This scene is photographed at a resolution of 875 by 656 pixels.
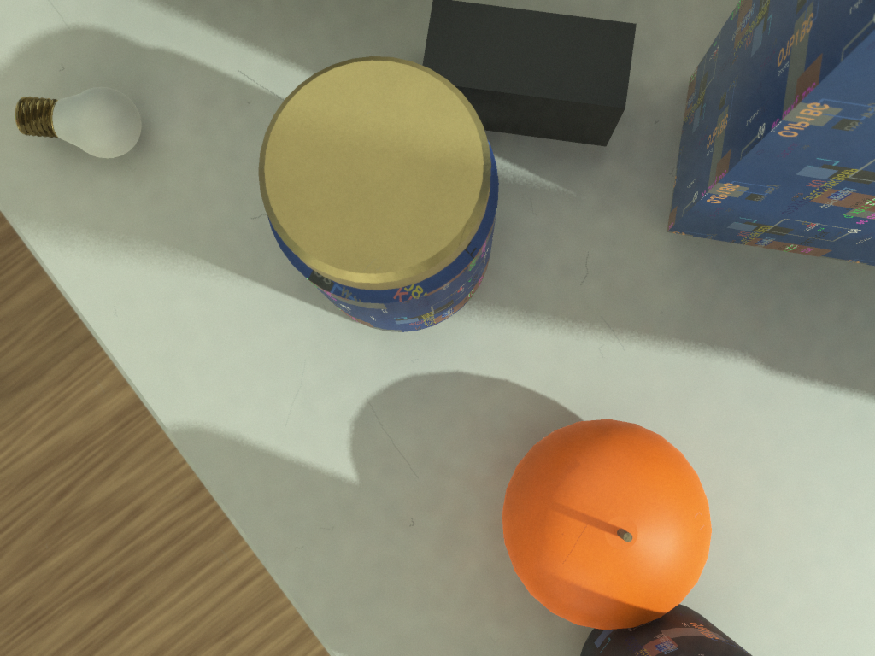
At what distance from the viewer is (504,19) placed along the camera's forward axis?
0.932 ft

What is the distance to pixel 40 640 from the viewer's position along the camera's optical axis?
3.578 ft

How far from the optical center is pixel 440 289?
24.0 cm

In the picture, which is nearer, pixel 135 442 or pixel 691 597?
pixel 691 597

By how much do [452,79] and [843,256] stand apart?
0.149 m

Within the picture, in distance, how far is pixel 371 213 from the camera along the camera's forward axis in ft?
0.715

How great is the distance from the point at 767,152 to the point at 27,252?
44.15 inches

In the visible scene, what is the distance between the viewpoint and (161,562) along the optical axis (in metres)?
1.097

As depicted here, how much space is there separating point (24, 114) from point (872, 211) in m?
0.280

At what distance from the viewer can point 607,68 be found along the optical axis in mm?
281

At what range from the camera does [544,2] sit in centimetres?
32.4

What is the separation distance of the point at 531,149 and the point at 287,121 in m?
0.122

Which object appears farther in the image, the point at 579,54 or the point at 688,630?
the point at 579,54

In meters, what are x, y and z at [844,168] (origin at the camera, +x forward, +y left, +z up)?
(0.221, -0.104, 0.041)

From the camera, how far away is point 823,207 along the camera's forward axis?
254 millimetres

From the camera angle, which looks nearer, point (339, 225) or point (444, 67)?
point (339, 225)

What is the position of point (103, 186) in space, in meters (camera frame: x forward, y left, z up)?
(0.322, 0.123, 0.052)
